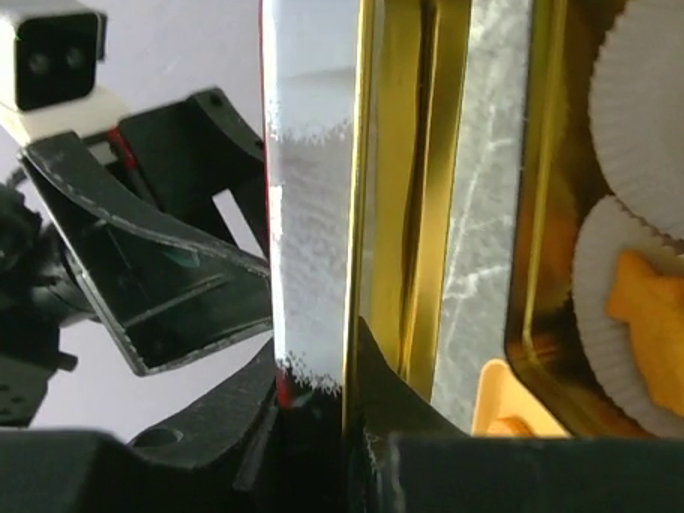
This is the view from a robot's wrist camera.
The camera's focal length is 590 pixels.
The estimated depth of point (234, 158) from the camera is 28.6 cm.
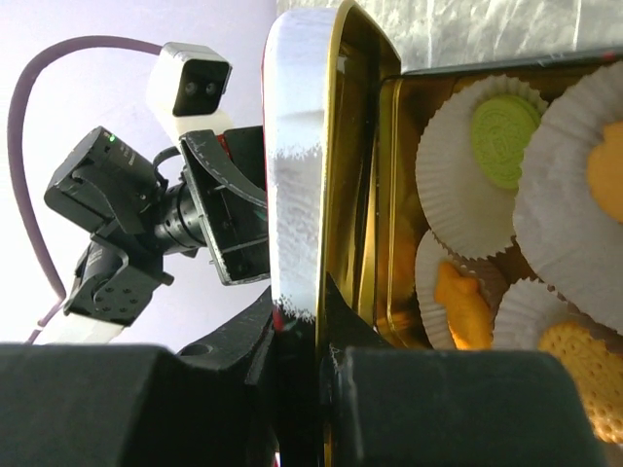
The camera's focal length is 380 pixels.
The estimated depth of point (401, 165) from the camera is 23.5 cm.
